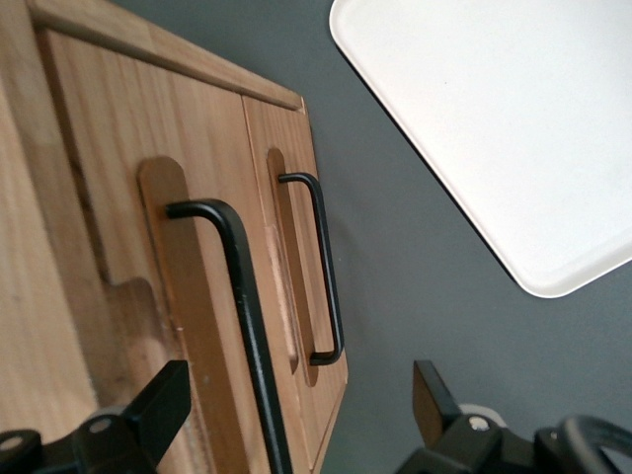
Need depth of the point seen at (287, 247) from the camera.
0.32 m

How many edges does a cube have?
Twelve edges.

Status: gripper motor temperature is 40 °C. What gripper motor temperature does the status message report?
The reported gripper motor temperature is 40 °C.

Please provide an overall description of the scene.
A light wooden cabinet with two black bar handles stands on a plain grey surface. A flat white tray-like object with rounded corners lies at the upper right. Black gripper parts are visible along the lower edge of the view.

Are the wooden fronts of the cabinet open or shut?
They appear shut.

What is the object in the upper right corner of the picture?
It is a flat, white, tray-like object with rounded corners.

